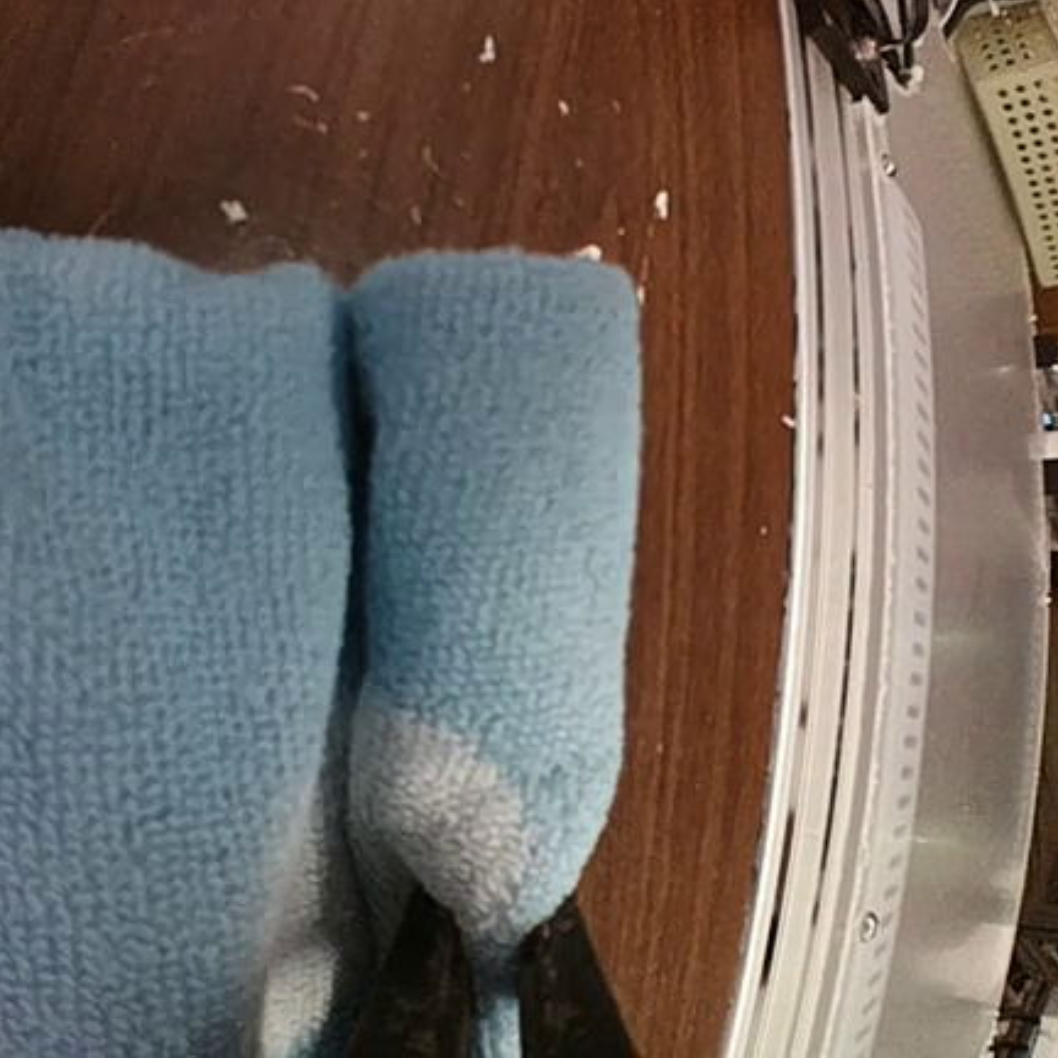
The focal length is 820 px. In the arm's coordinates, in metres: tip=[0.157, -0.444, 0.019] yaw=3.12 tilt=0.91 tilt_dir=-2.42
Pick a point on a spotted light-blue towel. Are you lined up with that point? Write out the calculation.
Spotted light-blue towel: pixel (153, 611)
Where the gripper would land, going straight down: (404, 888)
Offset right in the image ≈ -0.045 m
Offset up in the image ≈ 0.039 m
Image right, in the arm's axes = (cos(yaw), sin(yaw)) = (cos(3.12), sin(3.12)) = (-1.000, 0.022)
Image up, in the arm's axes = (-sin(yaw), cos(yaw)) = (-0.022, -1.000)
Move = offset right * image right + offset up * image up = -0.045 * (-1.000, 0.022) + 0.039 * (-0.022, -1.000) = (0.044, -0.040) m
Target = tip + move = (0.157, -0.444) + (0.044, -0.040) = (0.201, -0.484) m
Distance to move = sqrt(0.044^2 + (-0.040)^2) = 0.059 m
Lined up (within 0.02 m)? 0.059 >= 0.02, so no
